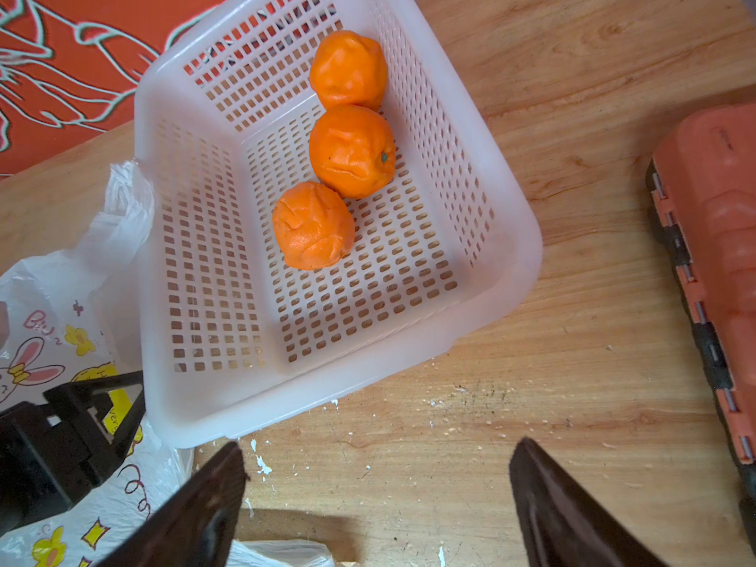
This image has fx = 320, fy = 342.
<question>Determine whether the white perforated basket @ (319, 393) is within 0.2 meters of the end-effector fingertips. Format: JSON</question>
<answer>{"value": true}</answer>
